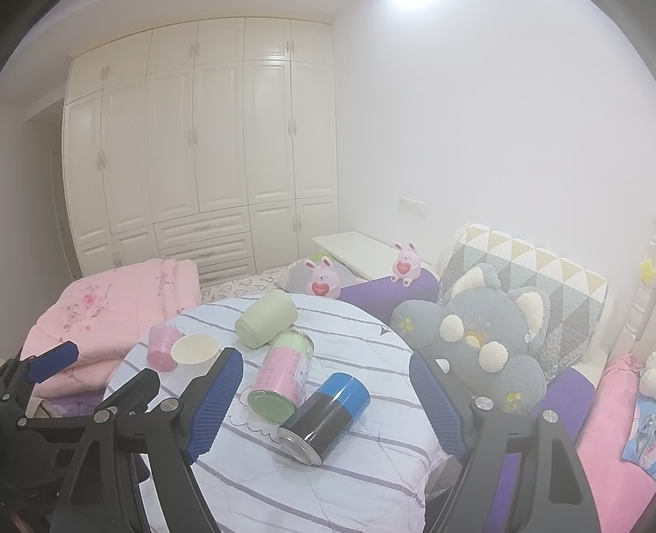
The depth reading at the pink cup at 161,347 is 0.35 m.
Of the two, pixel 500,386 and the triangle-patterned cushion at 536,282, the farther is the triangle-patterned cushion at 536,282.
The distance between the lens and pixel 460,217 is 1.13 m.
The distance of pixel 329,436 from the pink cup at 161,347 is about 0.31 m.
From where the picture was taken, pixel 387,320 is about 0.92 m away.
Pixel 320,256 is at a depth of 1.60 m.
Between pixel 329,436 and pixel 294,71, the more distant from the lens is pixel 294,71.
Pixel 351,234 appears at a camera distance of 2.00 m.
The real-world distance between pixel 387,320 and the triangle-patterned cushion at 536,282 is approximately 0.56 m.
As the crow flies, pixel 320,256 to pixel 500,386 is 1.24 m.
